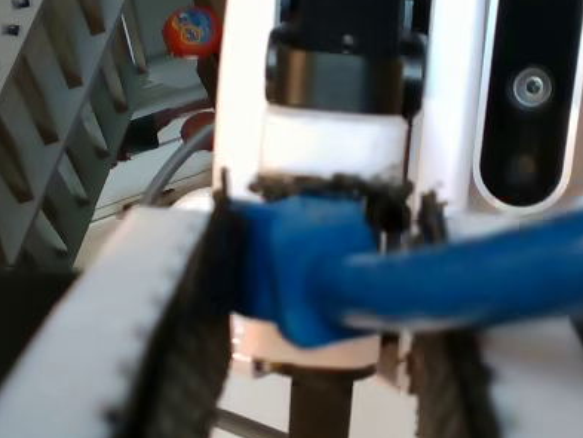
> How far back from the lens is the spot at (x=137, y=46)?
About 4.57 metres.
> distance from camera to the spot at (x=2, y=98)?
Somewhere near 3.49 metres.
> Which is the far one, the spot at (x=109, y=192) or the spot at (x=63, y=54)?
The spot at (x=109, y=192).
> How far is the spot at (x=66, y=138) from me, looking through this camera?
I'd say 4.21 metres.
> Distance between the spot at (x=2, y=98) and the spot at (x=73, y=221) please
I'd say 1.25 metres.
